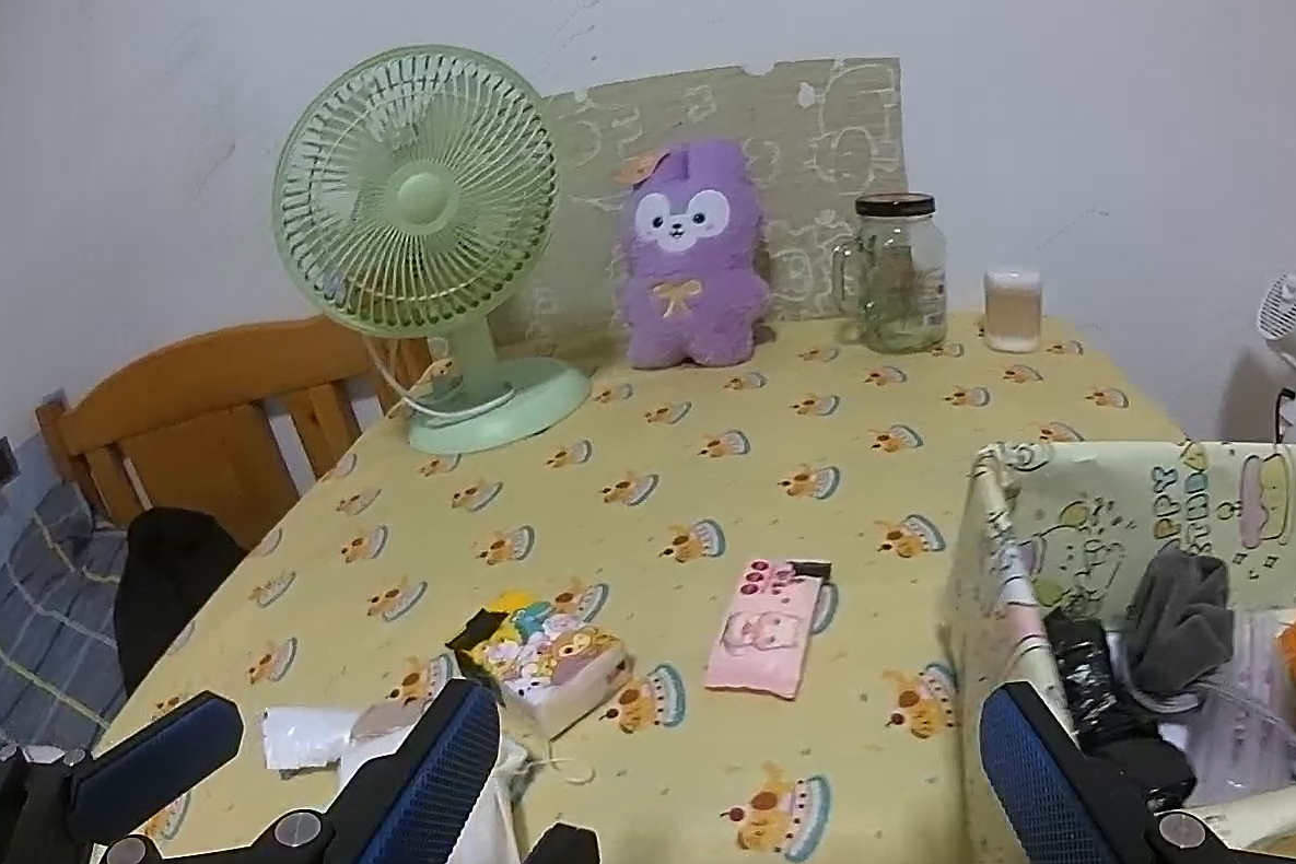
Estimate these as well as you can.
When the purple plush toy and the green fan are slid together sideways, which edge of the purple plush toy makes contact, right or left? Left.
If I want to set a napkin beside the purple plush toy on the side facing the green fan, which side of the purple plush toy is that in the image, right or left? Left.
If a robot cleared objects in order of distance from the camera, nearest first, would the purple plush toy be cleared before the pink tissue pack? No.
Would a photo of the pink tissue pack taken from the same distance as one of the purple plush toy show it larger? No.
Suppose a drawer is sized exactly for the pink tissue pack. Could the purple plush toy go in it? No.
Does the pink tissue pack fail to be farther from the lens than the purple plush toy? Yes.
